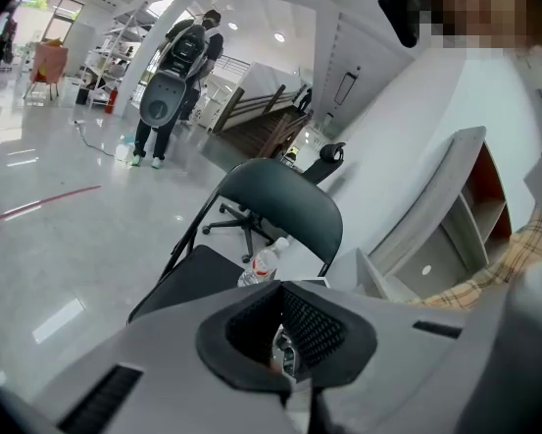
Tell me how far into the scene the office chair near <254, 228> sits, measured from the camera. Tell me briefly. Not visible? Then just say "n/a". Depth: 139.8 cm.
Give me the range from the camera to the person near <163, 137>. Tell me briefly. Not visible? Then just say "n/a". Looks like 121.8 cm.
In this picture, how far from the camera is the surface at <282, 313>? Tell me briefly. 9.8 cm, roughly.
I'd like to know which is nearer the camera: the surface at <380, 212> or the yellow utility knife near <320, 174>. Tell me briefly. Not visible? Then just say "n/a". n/a
